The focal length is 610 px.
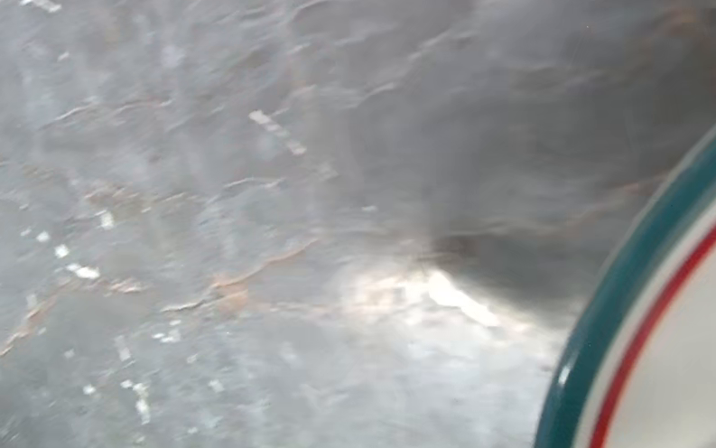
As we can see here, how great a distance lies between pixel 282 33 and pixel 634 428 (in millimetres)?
94

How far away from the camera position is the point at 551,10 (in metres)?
0.095

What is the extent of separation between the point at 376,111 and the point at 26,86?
11.9cm

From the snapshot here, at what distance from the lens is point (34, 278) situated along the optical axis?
0.683 feet

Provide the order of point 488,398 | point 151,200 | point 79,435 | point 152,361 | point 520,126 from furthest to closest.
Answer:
1. point 79,435
2. point 152,361
3. point 151,200
4. point 488,398
5. point 520,126

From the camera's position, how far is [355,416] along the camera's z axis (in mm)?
146

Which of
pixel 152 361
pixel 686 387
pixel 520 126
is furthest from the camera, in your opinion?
pixel 152 361

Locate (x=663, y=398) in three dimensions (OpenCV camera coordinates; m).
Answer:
(0.043, 0.023, 0.083)

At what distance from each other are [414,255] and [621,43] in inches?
2.17

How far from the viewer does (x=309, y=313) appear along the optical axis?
145 millimetres

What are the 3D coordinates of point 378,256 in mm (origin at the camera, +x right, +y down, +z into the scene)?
(5, 6, 129)

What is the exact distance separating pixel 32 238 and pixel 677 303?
193mm

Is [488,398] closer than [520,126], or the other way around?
[520,126]

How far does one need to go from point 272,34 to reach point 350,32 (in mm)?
20

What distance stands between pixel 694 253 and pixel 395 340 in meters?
0.071

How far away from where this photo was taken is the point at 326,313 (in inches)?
5.58

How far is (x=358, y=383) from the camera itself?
143 mm

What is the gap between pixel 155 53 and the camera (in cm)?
14.8

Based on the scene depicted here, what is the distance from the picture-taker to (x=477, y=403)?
12.6 centimetres

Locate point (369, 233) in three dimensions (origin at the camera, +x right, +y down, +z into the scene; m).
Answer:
(0.003, 0.002, 0.128)

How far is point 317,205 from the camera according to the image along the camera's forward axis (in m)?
0.134

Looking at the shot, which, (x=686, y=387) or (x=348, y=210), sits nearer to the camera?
(x=686, y=387)

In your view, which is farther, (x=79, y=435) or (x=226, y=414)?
(x=79, y=435)
